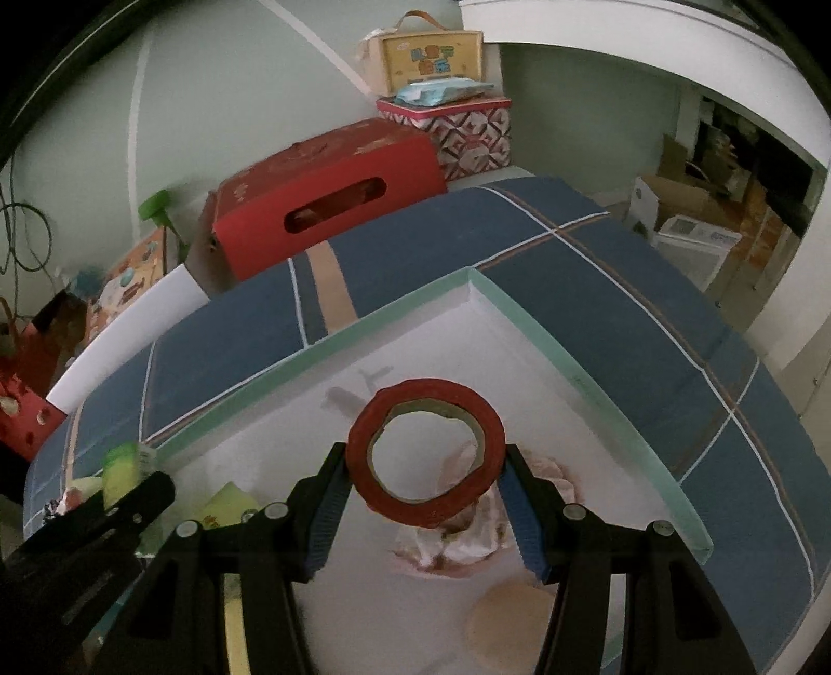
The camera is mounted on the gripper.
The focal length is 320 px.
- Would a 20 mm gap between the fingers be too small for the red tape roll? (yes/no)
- yes
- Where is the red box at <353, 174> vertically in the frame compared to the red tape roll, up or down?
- up
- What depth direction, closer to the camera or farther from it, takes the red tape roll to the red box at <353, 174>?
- farther
